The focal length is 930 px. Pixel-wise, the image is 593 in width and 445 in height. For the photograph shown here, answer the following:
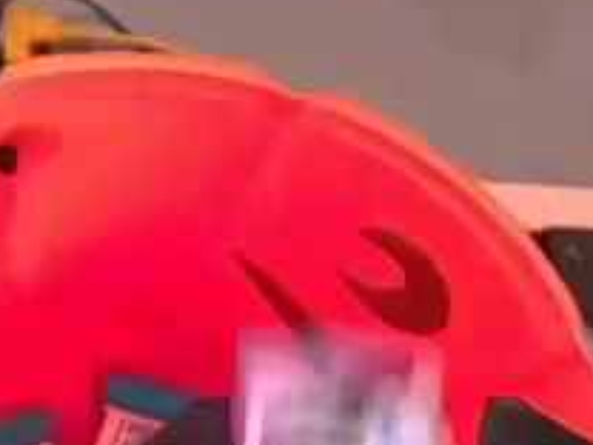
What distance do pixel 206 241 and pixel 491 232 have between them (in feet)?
0.226

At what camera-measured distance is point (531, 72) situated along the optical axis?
152.6 cm

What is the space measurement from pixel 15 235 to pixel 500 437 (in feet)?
0.450

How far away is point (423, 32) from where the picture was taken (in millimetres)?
1491

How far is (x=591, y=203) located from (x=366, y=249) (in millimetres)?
194

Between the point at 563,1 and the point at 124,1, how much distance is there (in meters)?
0.737

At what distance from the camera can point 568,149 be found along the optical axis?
148.8cm

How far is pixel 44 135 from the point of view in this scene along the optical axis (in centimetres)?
18.5

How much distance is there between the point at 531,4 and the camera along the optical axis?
1.577 metres

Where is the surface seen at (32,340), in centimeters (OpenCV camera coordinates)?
(-7.0, 3.1, 24.4)

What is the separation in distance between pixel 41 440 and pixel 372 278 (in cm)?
11.2

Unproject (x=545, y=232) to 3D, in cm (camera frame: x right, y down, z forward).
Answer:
(9.2, 0.4, 34.5)

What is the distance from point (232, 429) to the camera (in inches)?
3.87

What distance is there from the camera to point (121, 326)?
252mm

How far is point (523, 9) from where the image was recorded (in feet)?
5.144

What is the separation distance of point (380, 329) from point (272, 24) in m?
1.241

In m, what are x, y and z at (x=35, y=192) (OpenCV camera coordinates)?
(-0.055, -0.006, 0.197)

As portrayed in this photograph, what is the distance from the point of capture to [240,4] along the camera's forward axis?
1412 millimetres
